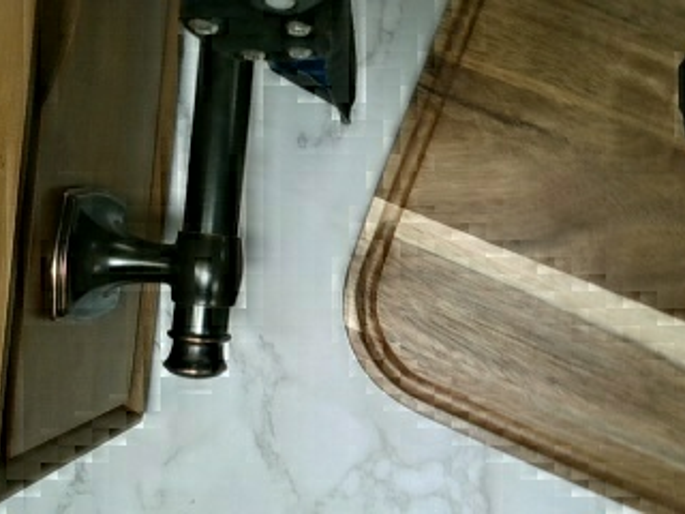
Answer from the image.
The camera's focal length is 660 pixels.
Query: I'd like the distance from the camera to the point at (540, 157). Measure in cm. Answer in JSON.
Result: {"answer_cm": 30.7}
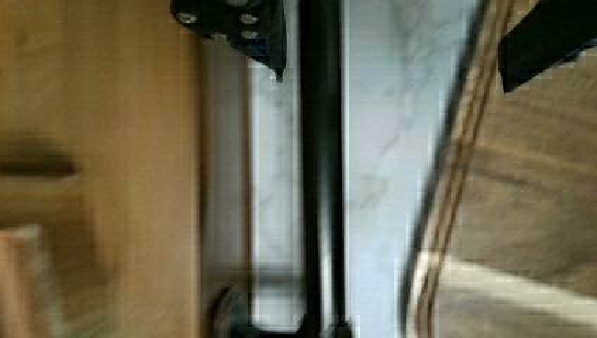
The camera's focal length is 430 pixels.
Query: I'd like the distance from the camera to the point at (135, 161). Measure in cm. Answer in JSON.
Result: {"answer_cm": 16.0}
